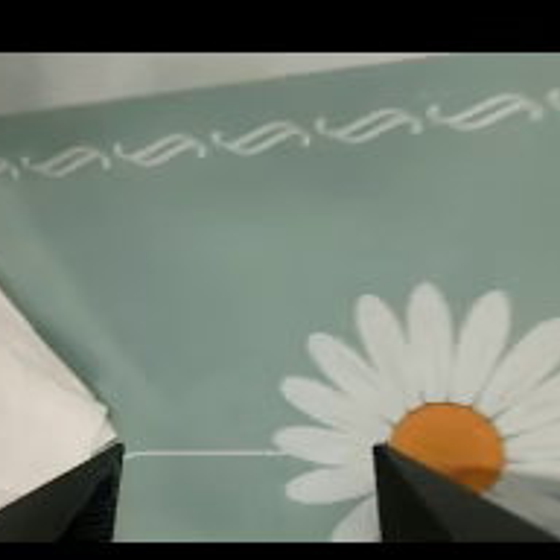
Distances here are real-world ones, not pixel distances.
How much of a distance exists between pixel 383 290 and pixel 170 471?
0.108 m

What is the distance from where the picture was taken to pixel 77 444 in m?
0.259

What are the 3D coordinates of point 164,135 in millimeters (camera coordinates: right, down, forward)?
(-40, -50, 233)

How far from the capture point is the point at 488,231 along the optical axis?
0.722 feet

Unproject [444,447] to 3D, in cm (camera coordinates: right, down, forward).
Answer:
(5.7, 5.8, 23.3)

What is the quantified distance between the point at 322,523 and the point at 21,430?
12.6 cm

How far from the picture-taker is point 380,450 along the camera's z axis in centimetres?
19.0

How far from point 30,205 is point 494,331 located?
0.557 feet

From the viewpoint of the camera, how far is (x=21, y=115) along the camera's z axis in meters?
0.240

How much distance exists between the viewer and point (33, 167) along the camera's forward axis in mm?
243

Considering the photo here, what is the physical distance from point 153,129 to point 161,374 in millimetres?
89

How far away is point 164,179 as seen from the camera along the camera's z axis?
23.6cm

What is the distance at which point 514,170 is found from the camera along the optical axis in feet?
0.711

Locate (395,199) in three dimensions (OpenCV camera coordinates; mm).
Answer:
(37, -26, 224)

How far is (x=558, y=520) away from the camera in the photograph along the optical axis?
0.756 ft

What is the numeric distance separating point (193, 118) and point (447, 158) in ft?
0.277

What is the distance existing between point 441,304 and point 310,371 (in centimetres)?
5.0

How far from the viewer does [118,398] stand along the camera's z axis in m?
0.253
